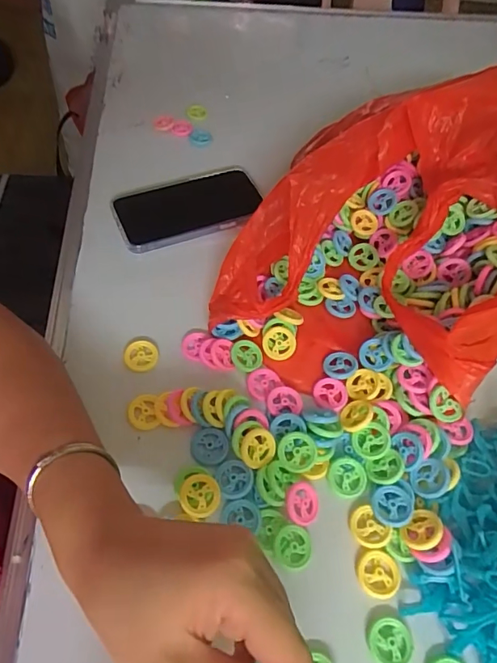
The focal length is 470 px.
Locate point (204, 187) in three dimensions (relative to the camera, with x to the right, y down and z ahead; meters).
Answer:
(-0.050, -0.163, 0.521)

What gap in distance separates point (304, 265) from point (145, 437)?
200 mm

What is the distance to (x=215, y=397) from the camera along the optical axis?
0.378m

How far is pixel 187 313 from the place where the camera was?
0.472 m

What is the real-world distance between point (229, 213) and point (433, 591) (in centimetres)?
38.7

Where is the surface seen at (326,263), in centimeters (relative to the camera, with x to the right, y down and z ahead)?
(8.0, -7.0, 47.9)

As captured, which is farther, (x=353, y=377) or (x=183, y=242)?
(x=183, y=242)

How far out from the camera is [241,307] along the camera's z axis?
0.411 m

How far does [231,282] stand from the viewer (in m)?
0.428

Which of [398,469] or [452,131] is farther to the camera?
[452,131]

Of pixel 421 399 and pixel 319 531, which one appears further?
pixel 421 399

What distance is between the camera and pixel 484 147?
47.4 centimetres

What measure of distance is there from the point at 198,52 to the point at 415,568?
37.66 inches

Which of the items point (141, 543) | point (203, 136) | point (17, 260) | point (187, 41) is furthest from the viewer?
point (17, 260)

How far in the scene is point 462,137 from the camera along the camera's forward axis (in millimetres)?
477

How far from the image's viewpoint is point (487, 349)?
37.5 cm

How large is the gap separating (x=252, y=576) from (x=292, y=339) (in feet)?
0.788

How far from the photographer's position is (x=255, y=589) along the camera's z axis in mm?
202

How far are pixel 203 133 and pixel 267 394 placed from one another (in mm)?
389

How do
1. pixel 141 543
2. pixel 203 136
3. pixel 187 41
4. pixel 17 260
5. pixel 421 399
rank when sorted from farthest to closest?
pixel 17 260, pixel 187 41, pixel 203 136, pixel 421 399, pixel 141 543

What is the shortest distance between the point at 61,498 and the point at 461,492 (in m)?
0.280

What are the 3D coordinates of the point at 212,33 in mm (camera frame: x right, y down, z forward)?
(-70, -571, 879)

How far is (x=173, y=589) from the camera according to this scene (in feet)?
0.665
